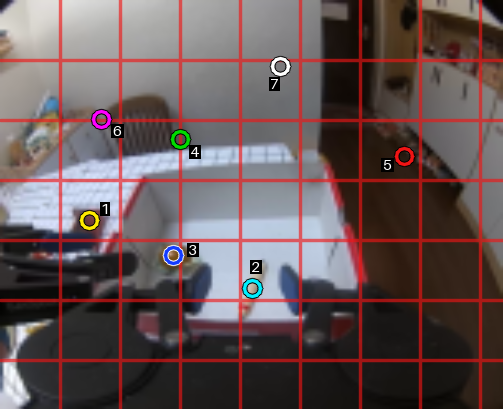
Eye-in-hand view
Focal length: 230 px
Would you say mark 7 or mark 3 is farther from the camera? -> Mark 7
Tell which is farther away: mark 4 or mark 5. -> Mark 5
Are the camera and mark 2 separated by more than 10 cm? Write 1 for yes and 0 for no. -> 1
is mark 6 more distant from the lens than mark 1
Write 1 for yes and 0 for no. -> 1
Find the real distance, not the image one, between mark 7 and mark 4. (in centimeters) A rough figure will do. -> About 65 cm
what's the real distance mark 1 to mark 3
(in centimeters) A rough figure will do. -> About 21 cm
